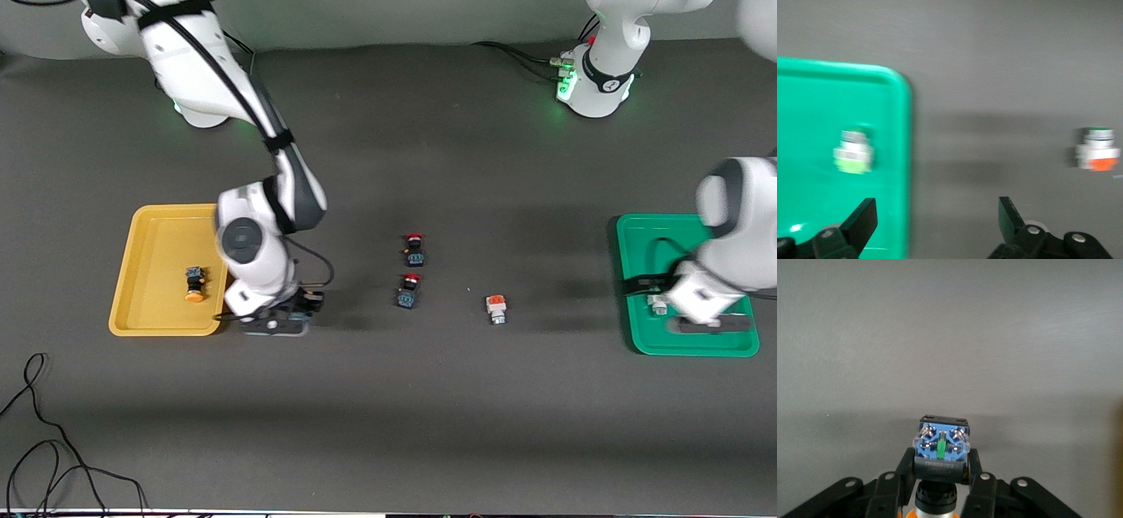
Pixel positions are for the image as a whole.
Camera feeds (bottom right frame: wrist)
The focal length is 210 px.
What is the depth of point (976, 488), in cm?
10.4
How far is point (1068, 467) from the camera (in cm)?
22.5
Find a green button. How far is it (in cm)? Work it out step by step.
Pixel: (940, 453)
Opposite edges: (940, 458), (943, 430)
Apparent size = sqrt((943 - 940)^2 + (458 - 430)^2) = 28 px
True size: about 1.8 cm
Depth = focal length * true size / apparent size = 210 * 1.8 / 28 = 13.5 cm
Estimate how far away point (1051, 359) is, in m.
0.215
